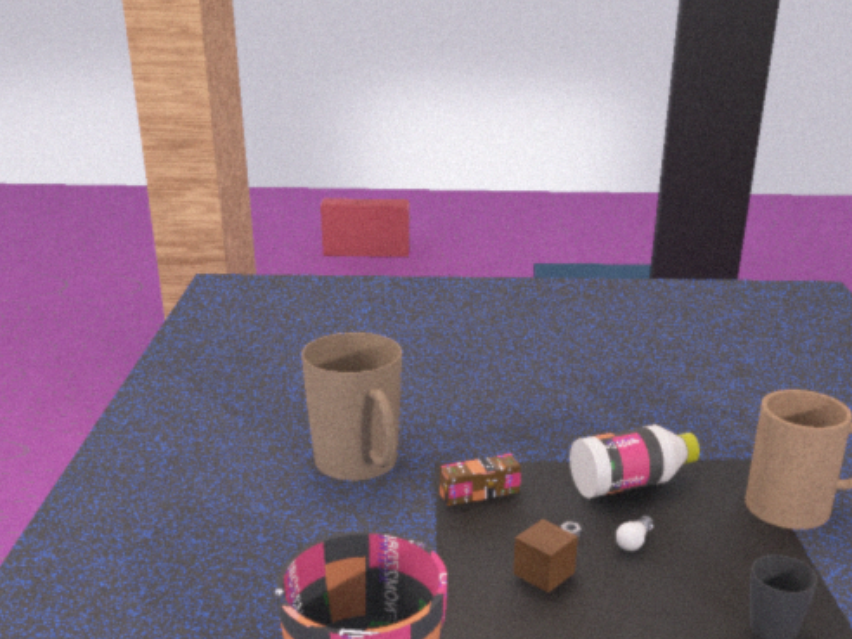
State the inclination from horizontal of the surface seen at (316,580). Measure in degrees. 85
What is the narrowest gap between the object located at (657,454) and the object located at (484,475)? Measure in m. 0.057
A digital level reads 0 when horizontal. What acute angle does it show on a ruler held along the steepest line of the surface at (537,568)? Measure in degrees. 90
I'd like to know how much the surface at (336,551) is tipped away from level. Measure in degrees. 88
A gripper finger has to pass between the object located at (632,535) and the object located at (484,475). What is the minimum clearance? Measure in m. 0.120
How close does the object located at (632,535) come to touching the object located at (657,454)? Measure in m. 0.050
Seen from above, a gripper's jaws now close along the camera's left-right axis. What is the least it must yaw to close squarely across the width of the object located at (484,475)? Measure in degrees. 72
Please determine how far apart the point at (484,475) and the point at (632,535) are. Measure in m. 0.159
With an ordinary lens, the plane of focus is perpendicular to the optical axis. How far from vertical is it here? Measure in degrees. 22
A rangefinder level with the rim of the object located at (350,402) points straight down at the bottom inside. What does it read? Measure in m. 0.115
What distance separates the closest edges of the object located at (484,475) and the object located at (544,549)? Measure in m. 0.102
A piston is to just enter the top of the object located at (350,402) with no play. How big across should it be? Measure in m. 0.095
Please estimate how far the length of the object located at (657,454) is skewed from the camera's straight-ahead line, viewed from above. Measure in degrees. 71
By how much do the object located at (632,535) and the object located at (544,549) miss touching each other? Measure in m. 0.052
